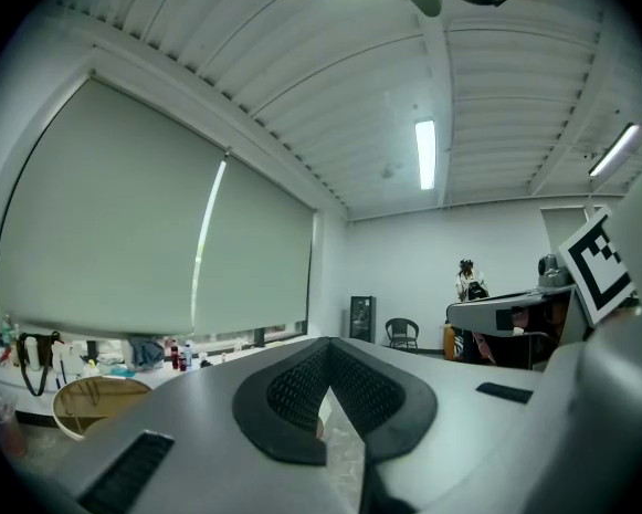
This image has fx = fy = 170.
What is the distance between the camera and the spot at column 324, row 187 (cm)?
278.9

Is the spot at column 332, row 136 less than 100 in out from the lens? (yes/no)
Yes

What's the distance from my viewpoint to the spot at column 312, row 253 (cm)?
286.9

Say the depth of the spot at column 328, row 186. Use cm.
281.8

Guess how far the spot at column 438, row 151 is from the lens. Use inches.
61.7

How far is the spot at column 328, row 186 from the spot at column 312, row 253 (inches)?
48.7

